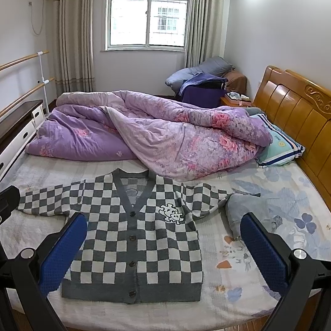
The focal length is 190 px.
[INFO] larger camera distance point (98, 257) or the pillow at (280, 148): pillow at (280, 148)
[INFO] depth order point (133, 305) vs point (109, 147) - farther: point (109, 147)
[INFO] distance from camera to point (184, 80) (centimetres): 246.7
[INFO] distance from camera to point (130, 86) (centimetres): 320.3
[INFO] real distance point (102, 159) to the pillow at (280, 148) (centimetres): 120.9
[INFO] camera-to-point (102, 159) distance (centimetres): 109.9
